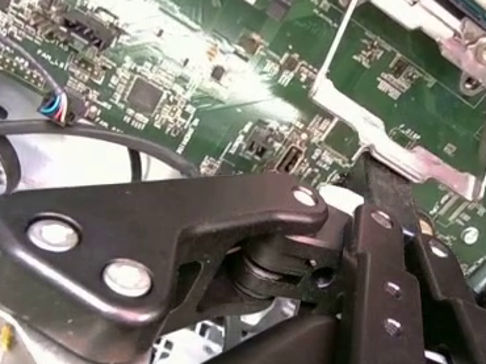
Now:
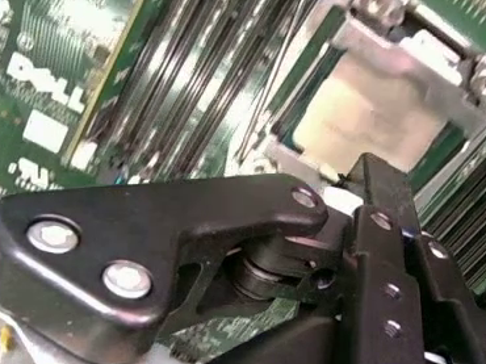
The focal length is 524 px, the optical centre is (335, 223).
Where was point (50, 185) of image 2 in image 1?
[144, 4]
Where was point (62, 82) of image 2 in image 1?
out of view
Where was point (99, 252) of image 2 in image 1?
on the gripper
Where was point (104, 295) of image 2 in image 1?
on the gripper
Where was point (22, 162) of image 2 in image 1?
out of view
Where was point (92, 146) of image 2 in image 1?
out of view
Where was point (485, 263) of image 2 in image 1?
out of view
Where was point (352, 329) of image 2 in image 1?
on the gripper
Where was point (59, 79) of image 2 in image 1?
out of view
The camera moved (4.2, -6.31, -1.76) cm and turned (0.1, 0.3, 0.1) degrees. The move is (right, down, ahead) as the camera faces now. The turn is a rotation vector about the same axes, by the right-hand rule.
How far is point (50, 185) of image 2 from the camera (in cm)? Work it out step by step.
Match in image 1: (144, 4)
Lens distortion: small
Without the rotation = (144, 4) rotated by (-0.1, -0.3, -0.1) degrees = (141, 5)
Disparity in y = 5 − 185 = -180 px
Pixels from centre = 5 − 223 = -218 px
Depth = (focal length × move down − pixels from centre × move ahead) ÷ disparity = (524 × (-6.31) − (-218) × (-1.76)) ÷ (-180) = (-3306.44 − 383.68) ÷ (-180) = -3690.12 ÷ (-180) = 20.5 cm
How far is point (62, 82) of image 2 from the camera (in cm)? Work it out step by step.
Match in image 1: out of view, so can't triangulate
Depth ≈ 17.7 cm
